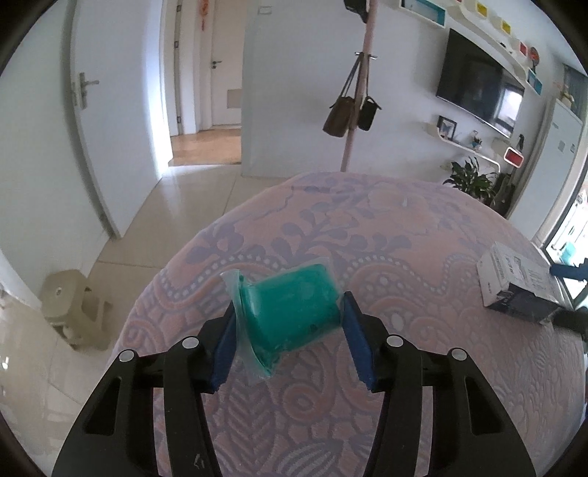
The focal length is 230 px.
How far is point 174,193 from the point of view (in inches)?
58.06

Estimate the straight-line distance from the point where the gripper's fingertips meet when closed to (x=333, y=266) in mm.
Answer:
51

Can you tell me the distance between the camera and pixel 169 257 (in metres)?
1.072

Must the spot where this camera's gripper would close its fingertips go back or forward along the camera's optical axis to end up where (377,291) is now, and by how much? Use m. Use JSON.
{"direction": "forward", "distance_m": 0.023}

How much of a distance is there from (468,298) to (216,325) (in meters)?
0.197

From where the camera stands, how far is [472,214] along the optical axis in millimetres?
243

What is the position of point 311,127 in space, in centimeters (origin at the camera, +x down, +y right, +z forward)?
(-78.6, 12.0, 138.4)

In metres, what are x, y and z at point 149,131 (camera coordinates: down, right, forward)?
(-0.842, -1.089, 1.299)

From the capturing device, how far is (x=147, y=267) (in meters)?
1.006

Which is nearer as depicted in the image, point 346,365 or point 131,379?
point 131,379

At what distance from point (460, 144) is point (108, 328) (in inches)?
103.92

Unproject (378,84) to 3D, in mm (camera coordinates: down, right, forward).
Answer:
(-1062, 568, 1163)

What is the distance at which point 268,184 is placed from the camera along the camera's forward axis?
63.53 inches

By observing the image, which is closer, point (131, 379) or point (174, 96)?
point (131, 379)

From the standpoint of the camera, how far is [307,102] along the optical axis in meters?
1.263

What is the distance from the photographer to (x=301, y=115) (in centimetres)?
133.0

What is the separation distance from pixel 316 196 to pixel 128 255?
1.263 m

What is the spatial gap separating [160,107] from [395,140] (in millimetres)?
1936

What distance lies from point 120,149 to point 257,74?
98.0cm

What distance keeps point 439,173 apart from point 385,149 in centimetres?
60.7

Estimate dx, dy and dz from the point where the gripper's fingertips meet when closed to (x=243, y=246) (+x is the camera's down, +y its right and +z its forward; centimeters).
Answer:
(-3.2, -3.9, 4.5)

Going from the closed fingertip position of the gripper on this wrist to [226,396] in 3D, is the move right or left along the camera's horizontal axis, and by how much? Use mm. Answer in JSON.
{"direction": "left", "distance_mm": 37}

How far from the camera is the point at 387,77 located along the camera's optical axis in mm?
1112

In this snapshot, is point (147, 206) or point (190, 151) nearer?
point (147, 206)

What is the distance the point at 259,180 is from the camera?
165.1 cm

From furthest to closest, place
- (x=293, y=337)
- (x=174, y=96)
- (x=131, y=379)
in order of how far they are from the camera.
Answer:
(x=174, y=96) > (x=293, y=337) > (x=131, y=379)

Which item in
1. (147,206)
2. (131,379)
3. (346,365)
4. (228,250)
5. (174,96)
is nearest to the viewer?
(131,379)
